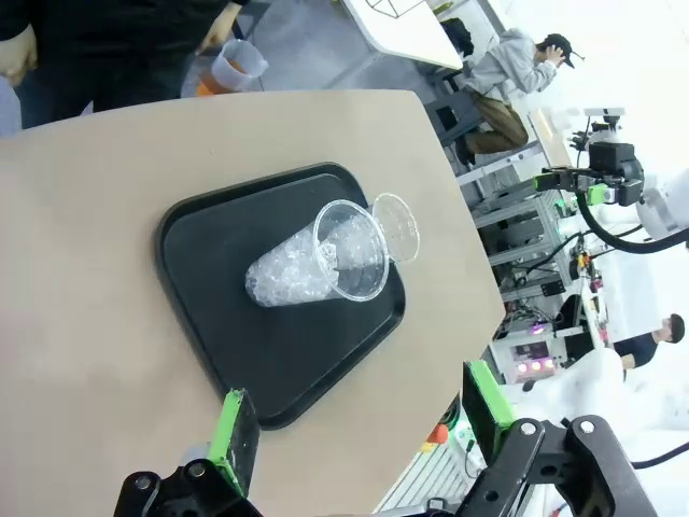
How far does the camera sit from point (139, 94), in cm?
56.5cm

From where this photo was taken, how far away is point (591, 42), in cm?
254.4cm

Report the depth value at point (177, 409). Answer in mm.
338mm

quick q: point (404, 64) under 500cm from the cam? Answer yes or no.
Yes

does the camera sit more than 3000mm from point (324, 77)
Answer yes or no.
No

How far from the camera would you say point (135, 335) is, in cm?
32.9cm

